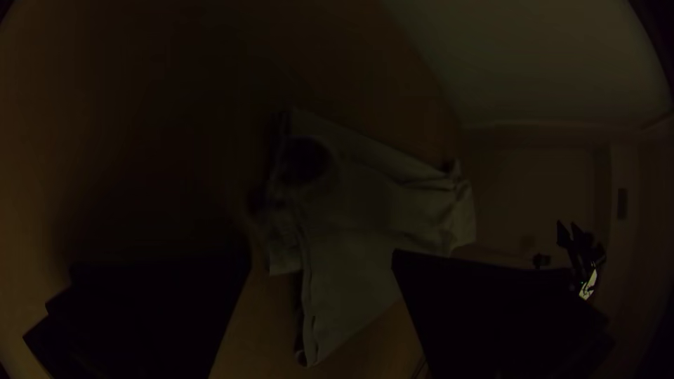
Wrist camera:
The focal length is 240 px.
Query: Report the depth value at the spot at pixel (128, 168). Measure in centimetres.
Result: Around 7.1 centimeters
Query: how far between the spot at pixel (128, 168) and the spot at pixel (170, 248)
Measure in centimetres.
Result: Around 3.7 centimeters
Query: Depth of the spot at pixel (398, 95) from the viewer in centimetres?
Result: Around 28.3 centimeters
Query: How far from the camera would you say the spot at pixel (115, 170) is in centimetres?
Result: Around 6.7 centimeters
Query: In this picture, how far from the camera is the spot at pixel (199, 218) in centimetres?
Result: Around 9.6 centimeters
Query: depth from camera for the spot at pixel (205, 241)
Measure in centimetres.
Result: Around 9.8 centimeters
